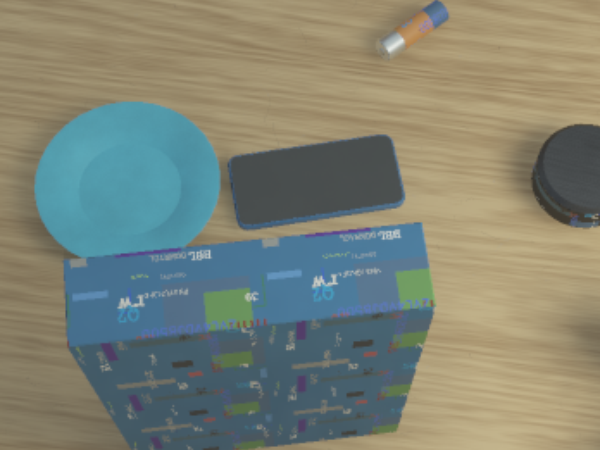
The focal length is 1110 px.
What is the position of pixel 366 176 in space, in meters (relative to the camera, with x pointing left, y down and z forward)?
(-0.056, -0.041, 0.946)

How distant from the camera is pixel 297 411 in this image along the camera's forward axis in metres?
0.77

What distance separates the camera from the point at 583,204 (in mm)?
905

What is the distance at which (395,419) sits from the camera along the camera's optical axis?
2.705 ft

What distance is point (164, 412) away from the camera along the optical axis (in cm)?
73.4

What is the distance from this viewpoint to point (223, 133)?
3.192 ft

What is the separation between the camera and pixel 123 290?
61.0cm

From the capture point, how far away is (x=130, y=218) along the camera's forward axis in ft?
3.07

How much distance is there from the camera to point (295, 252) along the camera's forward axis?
0.62m

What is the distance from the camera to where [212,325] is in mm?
601
